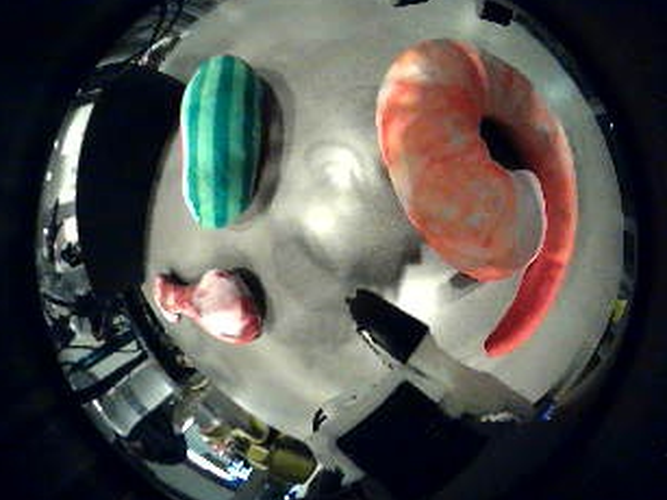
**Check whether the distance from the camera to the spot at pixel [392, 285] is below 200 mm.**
yes

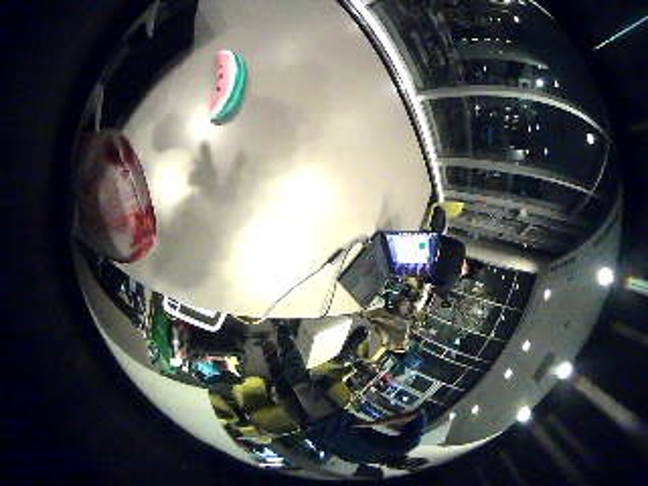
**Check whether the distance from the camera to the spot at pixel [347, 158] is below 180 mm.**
no

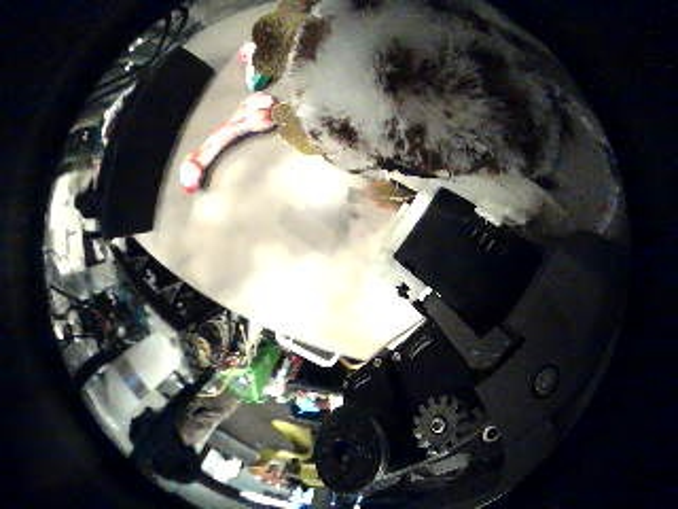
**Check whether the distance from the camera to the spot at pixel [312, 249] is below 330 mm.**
yes

